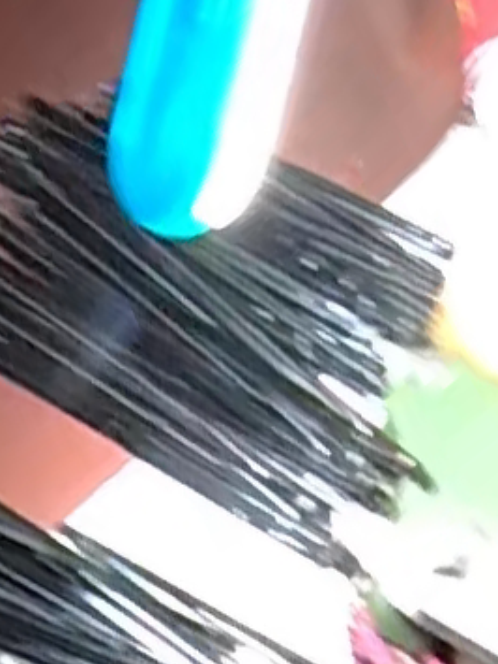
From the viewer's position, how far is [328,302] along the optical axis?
40.7 cm

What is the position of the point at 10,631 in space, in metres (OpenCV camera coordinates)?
(-0.068, 0.085, 0.309)

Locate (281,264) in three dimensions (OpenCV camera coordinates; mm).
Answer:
(12, -25, 408)

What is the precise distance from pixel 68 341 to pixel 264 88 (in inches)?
10.01

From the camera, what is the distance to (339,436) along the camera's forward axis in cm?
36.8

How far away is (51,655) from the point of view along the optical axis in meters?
0.307

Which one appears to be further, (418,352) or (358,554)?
(418,352)

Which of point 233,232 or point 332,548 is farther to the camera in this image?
point 233,232

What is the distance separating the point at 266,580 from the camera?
1.963ft

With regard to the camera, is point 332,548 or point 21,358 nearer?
point 332,548

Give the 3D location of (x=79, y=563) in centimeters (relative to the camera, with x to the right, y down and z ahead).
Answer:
(-5.2, 7.2, 33.6)

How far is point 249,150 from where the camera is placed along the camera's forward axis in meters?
0.158

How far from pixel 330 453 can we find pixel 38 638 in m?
0.115

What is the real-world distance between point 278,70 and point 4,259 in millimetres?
277

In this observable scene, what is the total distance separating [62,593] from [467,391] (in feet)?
0.519

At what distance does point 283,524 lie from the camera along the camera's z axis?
35.6cm

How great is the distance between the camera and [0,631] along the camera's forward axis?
1.015ft

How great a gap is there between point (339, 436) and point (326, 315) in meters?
0.057

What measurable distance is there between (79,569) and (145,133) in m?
0.202

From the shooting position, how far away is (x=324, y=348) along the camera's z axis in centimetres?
40.1

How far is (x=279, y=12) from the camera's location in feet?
0.514
